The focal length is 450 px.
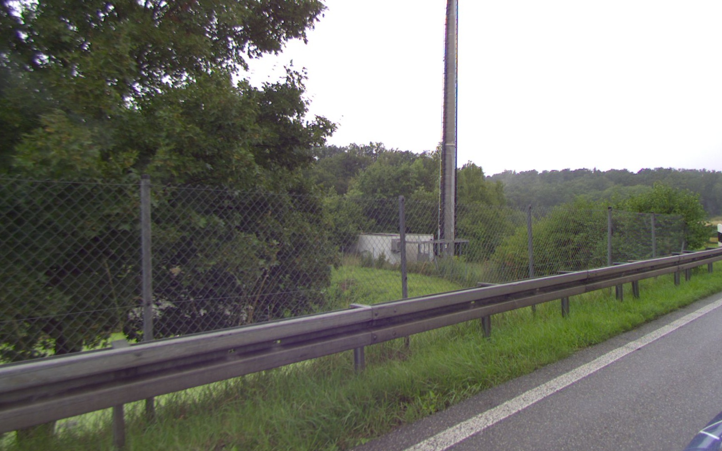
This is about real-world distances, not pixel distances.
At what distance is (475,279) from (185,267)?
2597 cm

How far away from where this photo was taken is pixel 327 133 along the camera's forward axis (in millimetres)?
6981

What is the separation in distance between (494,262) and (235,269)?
22.3 metres

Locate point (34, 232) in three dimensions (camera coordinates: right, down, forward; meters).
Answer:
(-2.97, 0.06, 4.03)

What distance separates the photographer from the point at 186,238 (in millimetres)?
4294

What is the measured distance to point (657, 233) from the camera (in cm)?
1334

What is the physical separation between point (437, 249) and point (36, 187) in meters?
47.3

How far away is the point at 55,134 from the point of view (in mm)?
3016

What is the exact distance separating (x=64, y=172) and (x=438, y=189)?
47155 millimetres

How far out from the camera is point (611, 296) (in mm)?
8373

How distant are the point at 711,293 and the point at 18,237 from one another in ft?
36.1

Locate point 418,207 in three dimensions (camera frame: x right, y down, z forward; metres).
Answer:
(6.31, -1.89, 48.67)

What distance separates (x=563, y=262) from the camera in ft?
57.2

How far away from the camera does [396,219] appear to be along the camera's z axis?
159ft

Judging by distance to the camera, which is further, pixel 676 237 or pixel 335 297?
pixel 335 297

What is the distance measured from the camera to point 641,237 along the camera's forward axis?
44.9ft

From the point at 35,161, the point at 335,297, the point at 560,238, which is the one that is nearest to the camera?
the point at 35,161

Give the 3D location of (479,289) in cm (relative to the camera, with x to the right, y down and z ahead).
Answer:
(725, 378, 2760)

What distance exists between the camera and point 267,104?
6.59m

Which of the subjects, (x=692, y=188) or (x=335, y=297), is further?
(x=335, y=297)

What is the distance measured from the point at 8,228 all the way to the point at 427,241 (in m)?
38.3

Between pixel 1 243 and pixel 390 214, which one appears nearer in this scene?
pixel 1 243

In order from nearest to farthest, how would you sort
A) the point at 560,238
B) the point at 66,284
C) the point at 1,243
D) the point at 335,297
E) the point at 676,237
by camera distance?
the point at 66,284 < the point at 1,243 < the point at 676,237 < the point at 560,238 < the point at 335,297
